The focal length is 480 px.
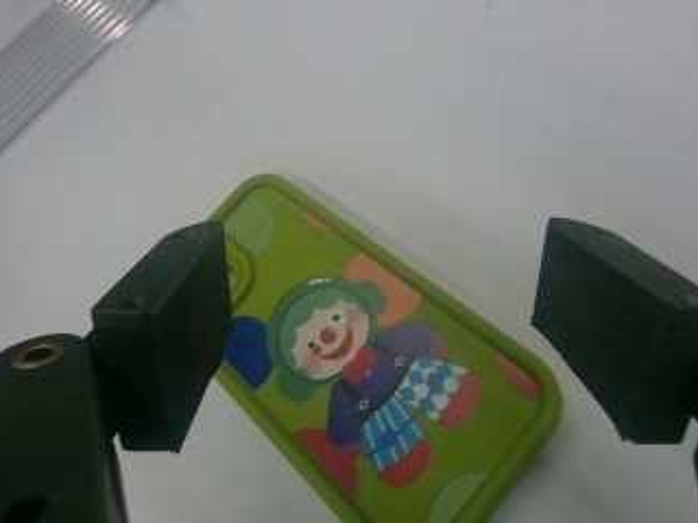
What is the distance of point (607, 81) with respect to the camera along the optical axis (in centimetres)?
18.8

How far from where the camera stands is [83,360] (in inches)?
2.73

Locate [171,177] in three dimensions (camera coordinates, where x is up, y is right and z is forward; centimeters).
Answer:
(4.2, -8.9, 23.8)

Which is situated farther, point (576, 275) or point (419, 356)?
point (419, 356)

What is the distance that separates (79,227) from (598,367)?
9.62 inches

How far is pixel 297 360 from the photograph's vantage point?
0.549 feet

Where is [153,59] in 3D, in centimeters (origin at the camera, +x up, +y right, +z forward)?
(12.2, -11.8, 28.6)

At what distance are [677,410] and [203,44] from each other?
28.8 cm

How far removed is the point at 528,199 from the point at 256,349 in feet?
0.380

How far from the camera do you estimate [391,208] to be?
0.635 feet

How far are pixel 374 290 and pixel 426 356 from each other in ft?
0.099

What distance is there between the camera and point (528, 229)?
0.173m

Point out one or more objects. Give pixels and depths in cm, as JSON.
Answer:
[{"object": "tin", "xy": [384, 378], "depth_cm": 15.6}]

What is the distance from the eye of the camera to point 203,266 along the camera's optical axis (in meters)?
0.089

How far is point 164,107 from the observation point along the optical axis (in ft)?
0.862

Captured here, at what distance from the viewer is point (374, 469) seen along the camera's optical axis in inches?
5.72

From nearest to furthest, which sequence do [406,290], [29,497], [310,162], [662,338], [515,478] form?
[29,497] → [662,338] → [515,478] → [406,290] → [310,162]

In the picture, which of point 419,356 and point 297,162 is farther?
point 297,162
